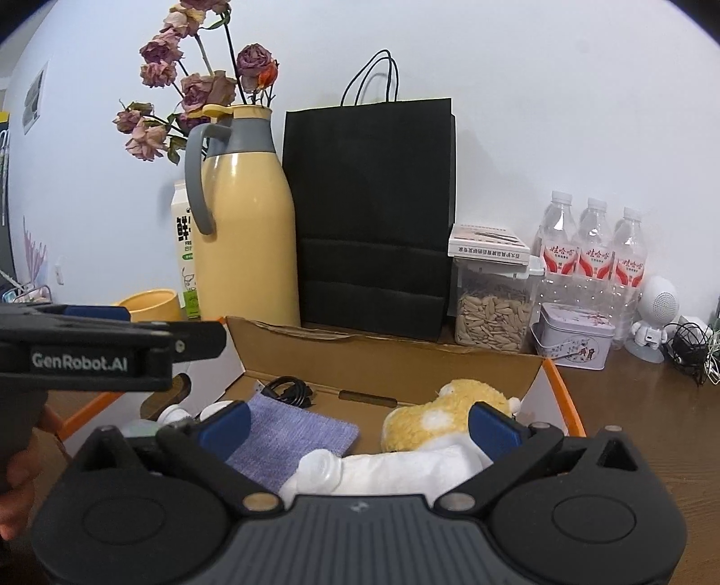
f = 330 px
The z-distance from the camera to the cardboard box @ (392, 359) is 30.1 centimetres.
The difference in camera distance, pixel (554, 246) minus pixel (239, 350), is 6.4 centimetres.
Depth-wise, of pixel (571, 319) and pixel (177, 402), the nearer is pixel (177, 402).
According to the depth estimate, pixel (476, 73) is 39.2 centimetres from the camera.
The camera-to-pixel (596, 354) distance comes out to 36.6 centimetres.
